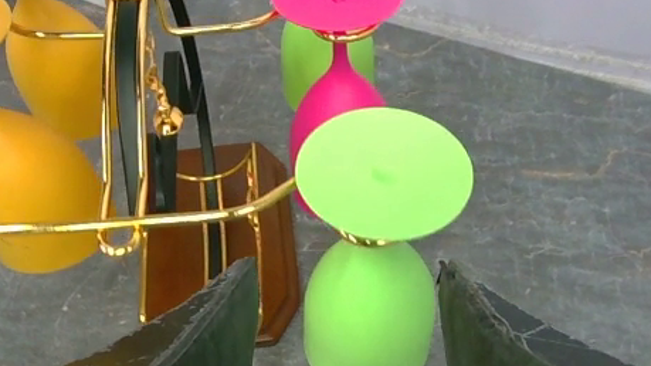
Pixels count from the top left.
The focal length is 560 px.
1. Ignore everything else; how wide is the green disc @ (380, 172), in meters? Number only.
0.075
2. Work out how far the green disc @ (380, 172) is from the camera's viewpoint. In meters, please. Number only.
0.233
